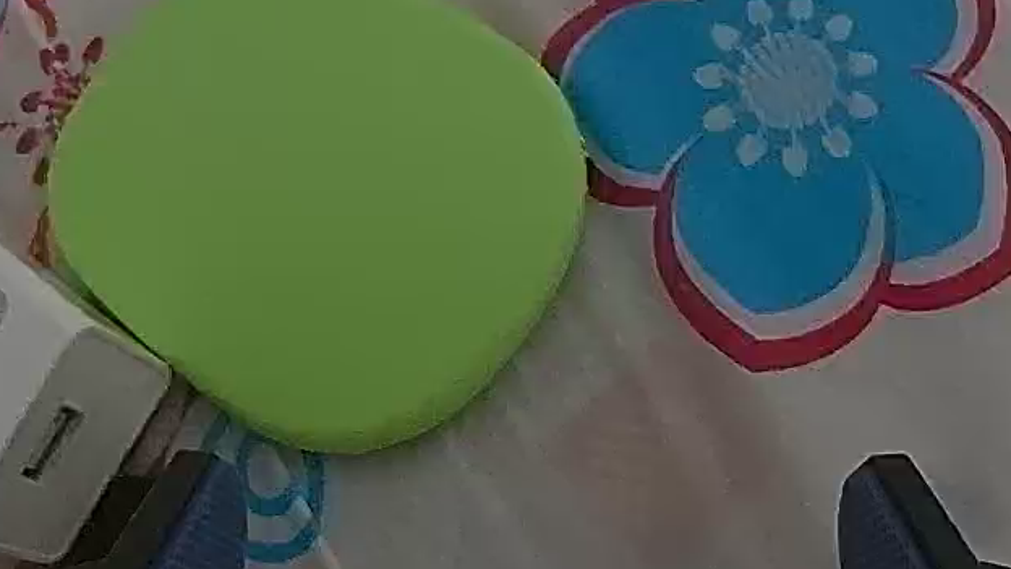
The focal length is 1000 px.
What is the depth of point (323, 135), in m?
0.15
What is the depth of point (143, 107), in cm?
16.1
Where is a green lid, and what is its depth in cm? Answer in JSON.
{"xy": [318, 187], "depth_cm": 15.1}
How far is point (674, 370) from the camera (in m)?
0.14
